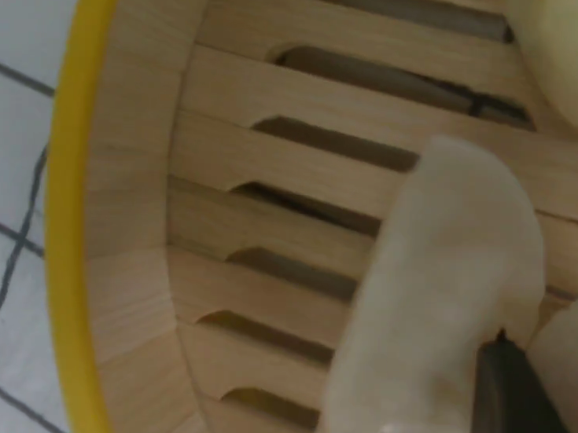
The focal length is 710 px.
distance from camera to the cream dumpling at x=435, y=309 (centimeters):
12.1
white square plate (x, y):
not in the image
